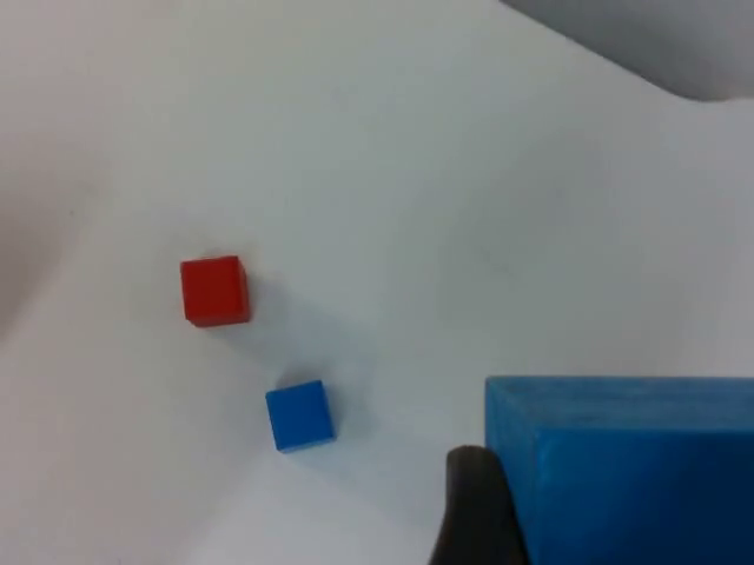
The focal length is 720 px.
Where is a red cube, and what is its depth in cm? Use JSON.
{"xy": [216, 291], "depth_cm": 36.1}
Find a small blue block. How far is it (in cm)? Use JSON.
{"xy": [299, 412], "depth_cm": 34.8}
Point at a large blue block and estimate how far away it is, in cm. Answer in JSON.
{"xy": [629, 471], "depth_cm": 8.5}
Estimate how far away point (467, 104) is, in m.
0.421
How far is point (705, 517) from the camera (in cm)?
8.4
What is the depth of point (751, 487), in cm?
8.5
